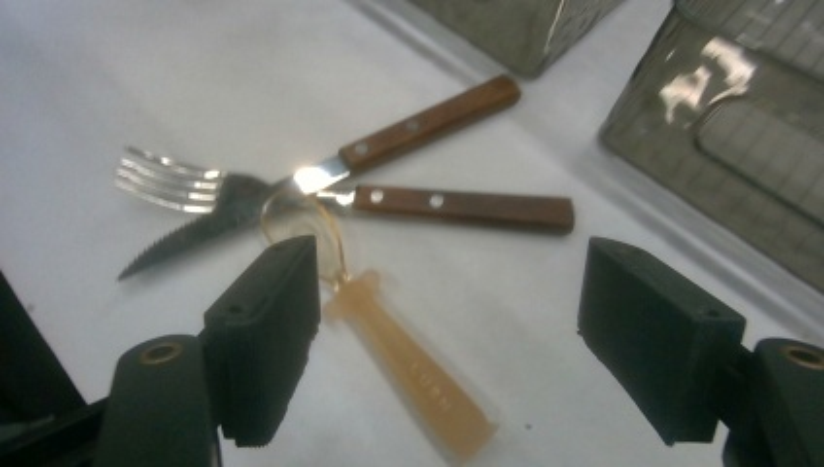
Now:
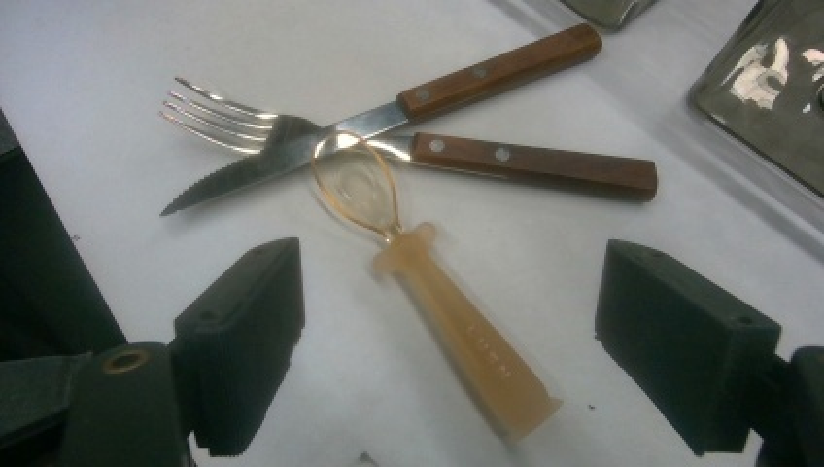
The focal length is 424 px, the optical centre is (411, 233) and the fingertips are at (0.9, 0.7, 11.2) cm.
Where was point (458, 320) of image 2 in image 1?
[403, 359]
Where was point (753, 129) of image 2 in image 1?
[653, 162]
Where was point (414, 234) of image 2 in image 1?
[360, 281]
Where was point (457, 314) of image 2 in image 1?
[402, 353]
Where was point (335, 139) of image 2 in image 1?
[282, 194]
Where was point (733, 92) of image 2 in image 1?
[635, 129]
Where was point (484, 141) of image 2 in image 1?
[420, 188]
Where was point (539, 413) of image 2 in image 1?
[479, 437]
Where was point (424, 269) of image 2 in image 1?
[370, 313]
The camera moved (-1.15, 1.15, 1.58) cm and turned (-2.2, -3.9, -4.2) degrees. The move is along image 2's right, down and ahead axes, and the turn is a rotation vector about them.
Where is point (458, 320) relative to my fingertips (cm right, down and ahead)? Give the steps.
In image 1: (403, 359)
Lens distortion: small
With the camera's turn undone = (403, 359) rotated by (2.2, 3.9, 4.2) degrees = (423, 342)
Shift in x = 423 - 458 = -35 px
Pixels from centre = 423 - 411 = 12 px
Depth = (focal length × move right - pixels from centre × move ahead) / shift = (424 × (-1.15) - 12 × 1.58) / (-35) = (-487.6 - 18.96) / (-35) = -506.56 / (-35) = 14.5 cm
Right of the camera = (x - centre x) × depth / focal length = (458 - 411) × 14.5 / 424 = 1.6 cm
Down from the camera = (y - centre y) × depth / focal length = (320 - 233) × 14.5 / 424 = 3.0 cm
Offset = (right, down, depth) - fingertips = (1.6, 3.0, 14.5) - (0.9, 0.7, 11.2) = (0.7, 2.3, 3.3) cm
Between the fingers? no
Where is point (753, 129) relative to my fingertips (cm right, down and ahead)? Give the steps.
In image 1: (653, 162)
Lens distortion: small
With the camera's turn undone = (653, 162) rotated by (2.2, 3.9, 4.2) degrees = (700, 162)
Shift in x = 700 - 753 = -53 px
Pixels from centre = 700 - 411 = 289 px
Depth = (focal length × move right - pixels from centre × move ahead) / shift = (424 × (-1.15) - 289 × 1.58) / (-53) = (-487.6 - 456.62) / (-53) = -944.22 / (-53) = 17.8 cm
Right of the camera = (x - centre x) × depth / focal length = (753 - 411) × 17.8 / 424 = 14.4 cm
Down from the camera = (y - centre y) × depth / focal length = (129 - 233) × 17.8 / 424 = -4.4 cm
Offset = (right, down, depth) - fingertips = (14.4, -4.4, 17.8) - (0.9, 0.7, 11.2) = (13.5, -5.1, 6.6) cm
Between the fingers? no
